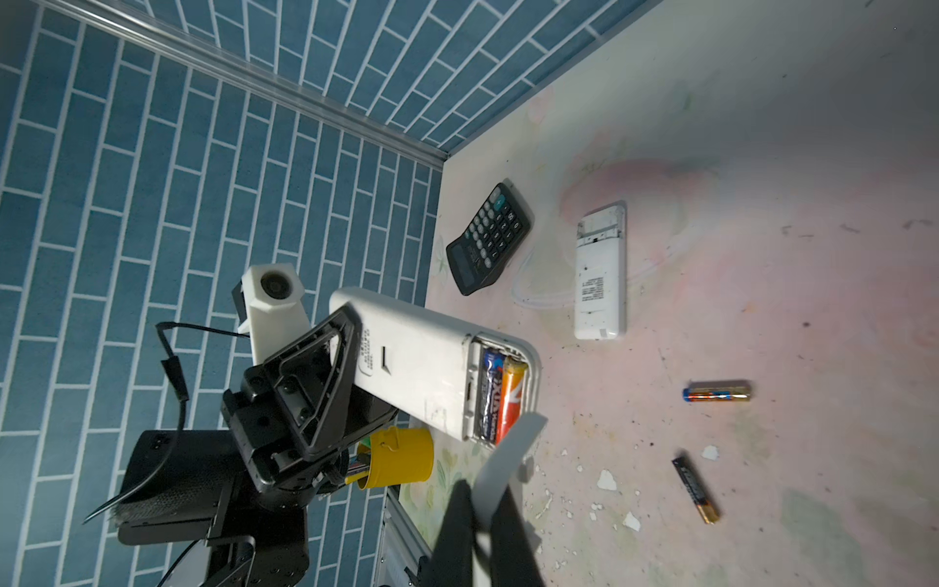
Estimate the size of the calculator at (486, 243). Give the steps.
True size ≈ 15.3 cm
Opposite edges: (455, 283), (520, 202)
Size in pixels = √((520 − 455)² + (283 − 202)²) = 104 px
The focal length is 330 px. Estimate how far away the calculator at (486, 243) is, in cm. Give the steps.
Depth = focal length × true size ÷ size in pixels = 330 × 15.3 ÷ 104 = 48.5 cm
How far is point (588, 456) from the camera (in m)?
0.341
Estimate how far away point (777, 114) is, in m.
0.248
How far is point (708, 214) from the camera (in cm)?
27.7
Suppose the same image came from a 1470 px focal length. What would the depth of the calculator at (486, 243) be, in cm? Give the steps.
Depth = focal length × true size ÷ size in pixels = 1470 × 15.3 ÷ 104 = 216.3 cm
